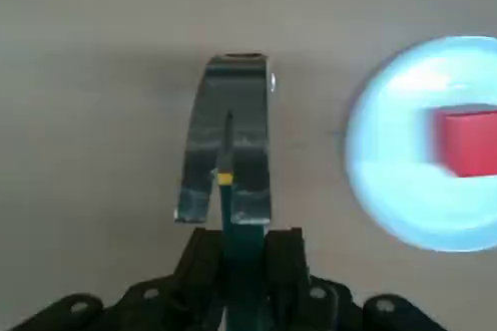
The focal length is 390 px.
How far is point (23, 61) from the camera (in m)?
0.349
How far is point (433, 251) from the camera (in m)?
0.353
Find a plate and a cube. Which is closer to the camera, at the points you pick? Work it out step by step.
Plate: at (400, 202), depth ≈ 34.2 cm
Cube: at (476, 140), depth ≈ 28.7 cm
Compare the depths: 28.7 < 34.2
Closer: cube
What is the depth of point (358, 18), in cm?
32.8
